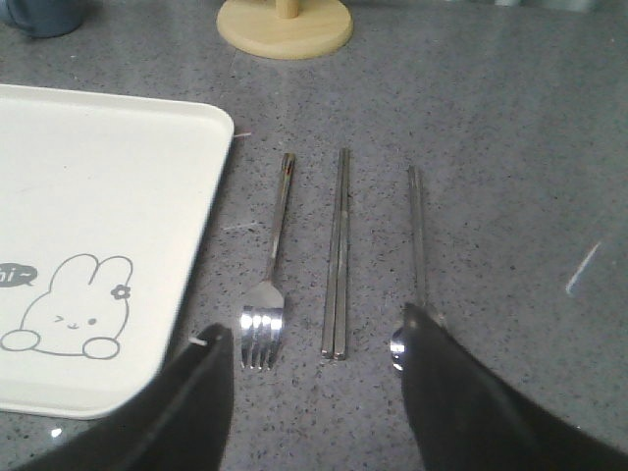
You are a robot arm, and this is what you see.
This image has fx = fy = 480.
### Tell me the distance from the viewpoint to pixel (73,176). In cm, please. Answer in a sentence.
I'd say 36.6 cm.

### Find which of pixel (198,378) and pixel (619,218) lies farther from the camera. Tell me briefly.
Looks like pixel (619,218).

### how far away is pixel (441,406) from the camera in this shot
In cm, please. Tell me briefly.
Maybe 8.8 cm.

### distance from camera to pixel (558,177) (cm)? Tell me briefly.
39.3 cm from the camera.

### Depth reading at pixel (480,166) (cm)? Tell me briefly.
Estimated at 39.8 cm.

